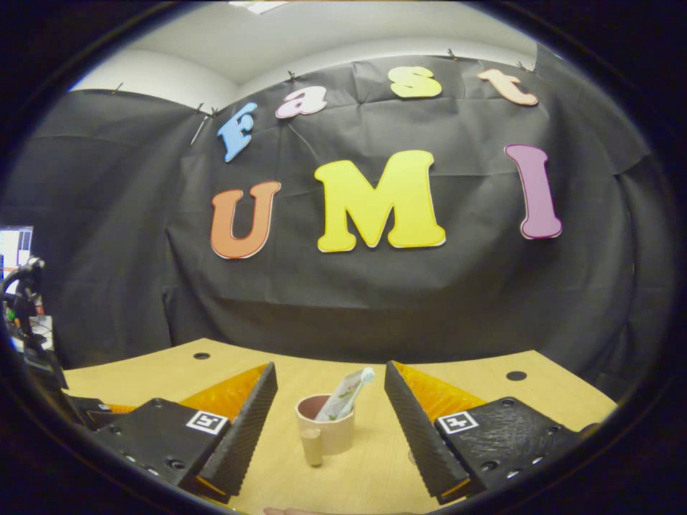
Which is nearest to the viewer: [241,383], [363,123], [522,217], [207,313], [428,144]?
[241,383]

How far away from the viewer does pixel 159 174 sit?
792 mm

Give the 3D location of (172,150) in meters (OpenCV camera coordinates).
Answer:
(-0.902, -0.666, 0.835)

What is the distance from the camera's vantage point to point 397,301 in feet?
1.861

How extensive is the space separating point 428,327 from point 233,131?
1226mm

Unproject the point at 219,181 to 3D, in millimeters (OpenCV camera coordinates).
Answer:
(-536, -383, 841)

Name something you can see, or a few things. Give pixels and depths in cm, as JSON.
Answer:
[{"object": "toothpaste tube", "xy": [340, 402], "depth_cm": 23.0}, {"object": "cup", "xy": [327, 431], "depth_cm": 21.0}]

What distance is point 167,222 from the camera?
2.784ft

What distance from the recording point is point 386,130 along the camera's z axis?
635mm

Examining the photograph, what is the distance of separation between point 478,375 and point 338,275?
0.484 metres

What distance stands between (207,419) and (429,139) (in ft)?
2.577

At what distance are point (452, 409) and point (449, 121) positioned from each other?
2.694 feet

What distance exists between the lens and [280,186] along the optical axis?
0.736 m

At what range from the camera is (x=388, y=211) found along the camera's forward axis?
1.991 feet

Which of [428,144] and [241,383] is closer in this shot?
[241,383]

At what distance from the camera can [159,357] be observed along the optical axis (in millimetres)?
494

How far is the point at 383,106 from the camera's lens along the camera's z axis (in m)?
0.649
